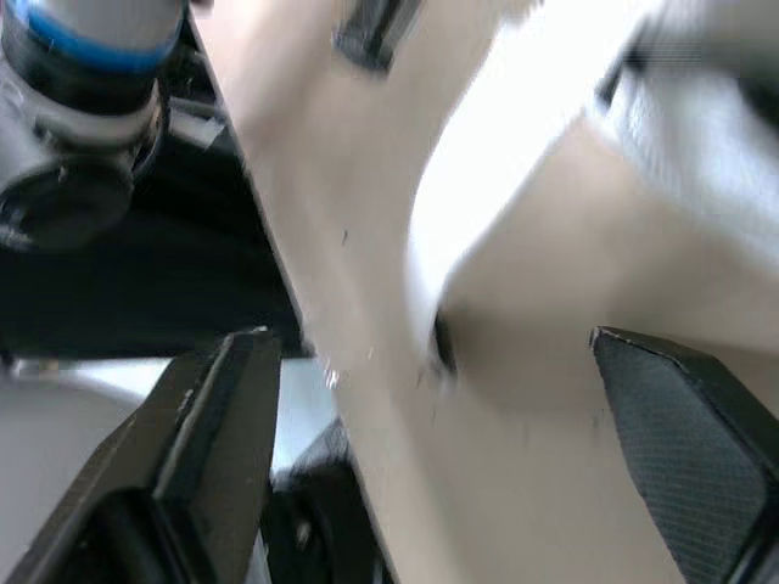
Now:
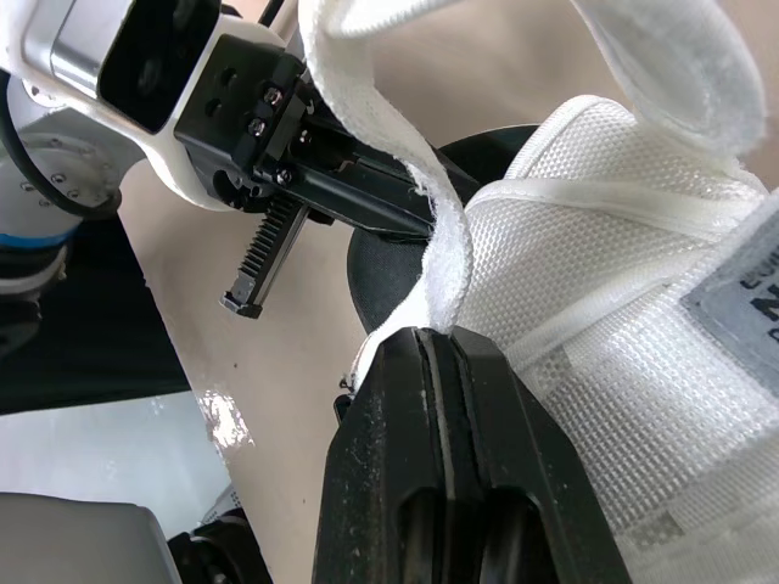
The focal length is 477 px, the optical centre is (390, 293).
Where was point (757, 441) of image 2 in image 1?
out of view
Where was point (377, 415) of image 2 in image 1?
on the gripper
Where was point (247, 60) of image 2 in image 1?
out of view
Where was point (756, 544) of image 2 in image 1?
out of view
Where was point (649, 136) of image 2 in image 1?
out of view
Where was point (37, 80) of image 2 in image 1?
out of view
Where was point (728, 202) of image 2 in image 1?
out of view
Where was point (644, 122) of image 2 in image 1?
out of view
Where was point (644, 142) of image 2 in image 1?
out of view
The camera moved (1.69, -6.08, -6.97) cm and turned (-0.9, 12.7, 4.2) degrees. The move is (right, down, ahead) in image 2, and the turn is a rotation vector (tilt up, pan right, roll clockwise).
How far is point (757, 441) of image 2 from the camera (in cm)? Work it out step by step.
Same point in image 1: out of view, so can't triangulate
Depth ≈ 7.0 cm
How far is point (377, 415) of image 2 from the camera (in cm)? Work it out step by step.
Same point in image 1: it moves with the camera, so can't triangulate
Depth ≈ 6.3 cm
